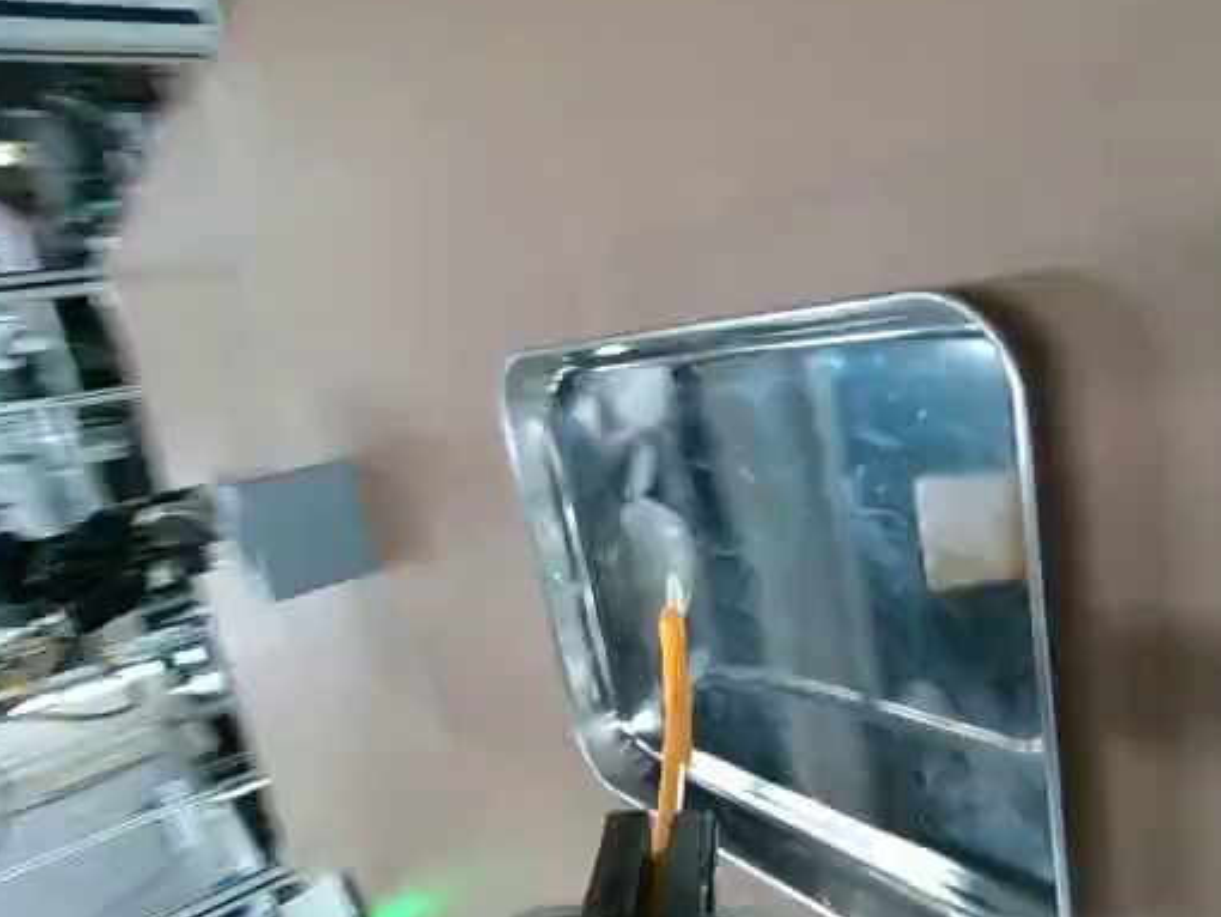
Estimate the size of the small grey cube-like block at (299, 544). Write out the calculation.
Actual size: about 8.9 cm
Opposite edges: (284, 473), (310, 590)
Apparent size = sqrt((310 - 284)^2 + (590 - 473)^2) = 120 px
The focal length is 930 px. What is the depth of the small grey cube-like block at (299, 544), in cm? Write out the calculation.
Depth = focal length * actual size / apparent size = 930 * 8.9 / 120 = 69.0 cm
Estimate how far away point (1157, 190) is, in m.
0.188
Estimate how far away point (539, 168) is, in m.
0.375
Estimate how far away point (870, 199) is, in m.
0.247
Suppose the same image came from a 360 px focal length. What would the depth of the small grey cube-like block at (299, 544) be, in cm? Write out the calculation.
Depth = focal length * actual size / apparent size = 360 * 8.9 / 120 = 26.7 cm
